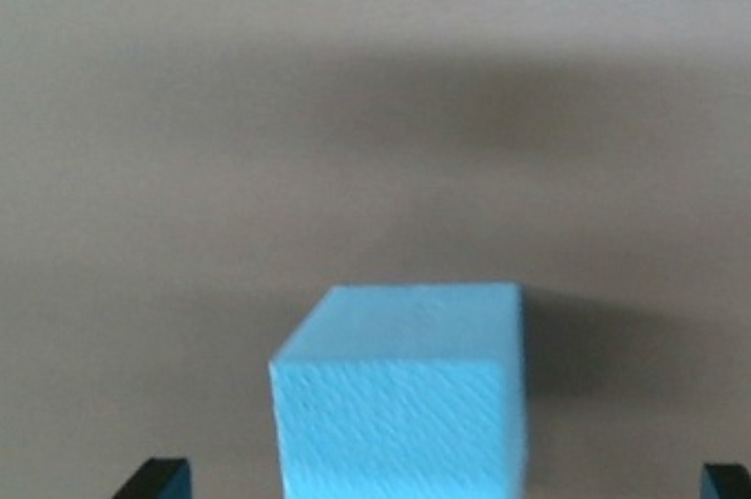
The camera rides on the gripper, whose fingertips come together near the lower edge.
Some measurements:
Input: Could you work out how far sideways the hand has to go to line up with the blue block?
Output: Left 17 millimetres.
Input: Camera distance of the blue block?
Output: 223 millimetres.
